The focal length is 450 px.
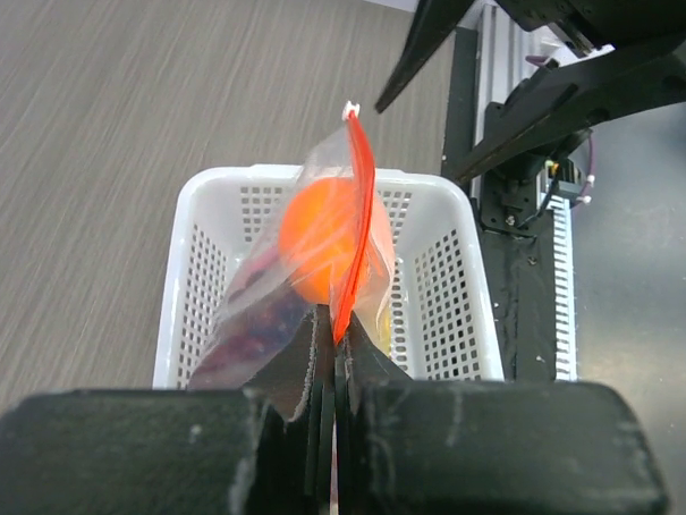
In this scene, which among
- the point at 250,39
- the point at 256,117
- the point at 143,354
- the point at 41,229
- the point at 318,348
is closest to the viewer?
the point at 318,348

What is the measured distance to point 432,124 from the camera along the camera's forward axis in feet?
1.94

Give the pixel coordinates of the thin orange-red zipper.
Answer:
(362,213)

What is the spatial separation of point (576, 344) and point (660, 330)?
0.360ft

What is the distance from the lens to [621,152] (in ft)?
2.00

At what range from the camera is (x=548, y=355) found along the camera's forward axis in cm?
47.2

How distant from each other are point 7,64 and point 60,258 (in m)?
0.29

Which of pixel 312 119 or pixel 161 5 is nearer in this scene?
pixel 312 119

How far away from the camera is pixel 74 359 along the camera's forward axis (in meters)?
0.42

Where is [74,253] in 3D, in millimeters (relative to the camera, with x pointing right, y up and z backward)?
(-280, 4, -459)

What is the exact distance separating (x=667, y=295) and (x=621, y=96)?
1.529 feet

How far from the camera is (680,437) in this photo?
0.46m

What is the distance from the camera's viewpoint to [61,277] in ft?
1.47

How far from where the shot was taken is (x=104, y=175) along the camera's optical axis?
501mm

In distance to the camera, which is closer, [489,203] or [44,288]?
[44,288]

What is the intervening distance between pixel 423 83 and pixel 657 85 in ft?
1.64

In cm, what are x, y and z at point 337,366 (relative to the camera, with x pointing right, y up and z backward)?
(-0.1, -2.3, -9.3)

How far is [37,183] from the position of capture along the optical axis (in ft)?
1.60
